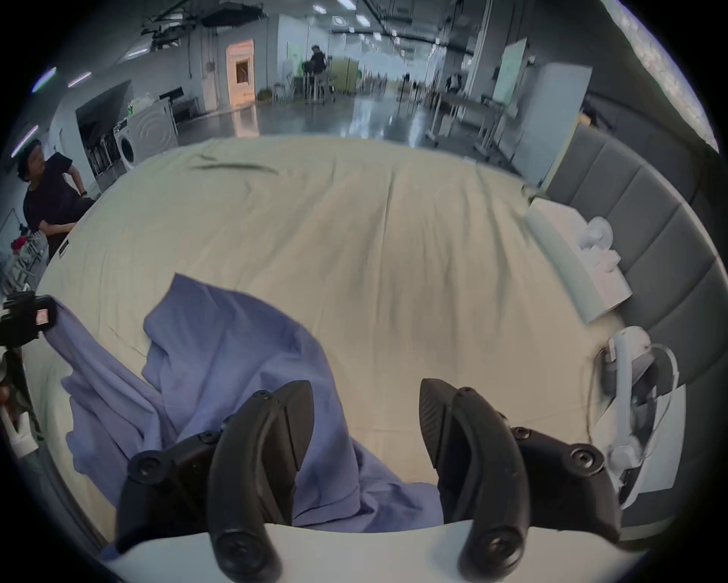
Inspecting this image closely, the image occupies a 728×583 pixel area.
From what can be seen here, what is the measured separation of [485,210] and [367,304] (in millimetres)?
350

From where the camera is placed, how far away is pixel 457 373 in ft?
0.663

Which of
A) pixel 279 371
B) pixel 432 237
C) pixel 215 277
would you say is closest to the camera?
pixel 279 371

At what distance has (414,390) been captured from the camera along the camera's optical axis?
0.623 feet

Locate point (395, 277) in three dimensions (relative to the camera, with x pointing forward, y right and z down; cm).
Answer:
(26.5, 3.9, -1.8)

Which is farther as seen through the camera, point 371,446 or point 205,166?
point 205,166

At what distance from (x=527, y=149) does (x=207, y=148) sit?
324.6 cm

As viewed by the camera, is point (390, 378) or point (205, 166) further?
point (205, 166)

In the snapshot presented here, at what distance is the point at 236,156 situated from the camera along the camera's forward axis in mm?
466

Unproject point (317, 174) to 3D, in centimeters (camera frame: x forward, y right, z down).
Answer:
(40.3, -9.6, -24.4)

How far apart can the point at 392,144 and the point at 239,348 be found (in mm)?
684

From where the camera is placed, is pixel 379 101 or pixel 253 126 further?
pixel 379 101

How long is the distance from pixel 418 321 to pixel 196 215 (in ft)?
1.366

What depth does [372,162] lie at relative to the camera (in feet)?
1.521

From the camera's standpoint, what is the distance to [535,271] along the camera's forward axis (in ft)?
1.004

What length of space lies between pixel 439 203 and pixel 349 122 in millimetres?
3130

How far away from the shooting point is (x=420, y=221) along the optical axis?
33.8 cm

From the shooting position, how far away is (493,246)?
1.070 feet

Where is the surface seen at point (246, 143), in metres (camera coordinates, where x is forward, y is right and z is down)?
(0.534, -0.386, -0.488)

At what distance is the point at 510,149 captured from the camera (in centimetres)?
228.8

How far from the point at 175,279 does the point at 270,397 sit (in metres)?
0.275

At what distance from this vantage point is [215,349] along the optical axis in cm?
18.9

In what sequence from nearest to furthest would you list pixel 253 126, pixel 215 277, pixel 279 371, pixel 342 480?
pixel 342 480
pixel 279 371
pixel 215 277
pixel 253 126
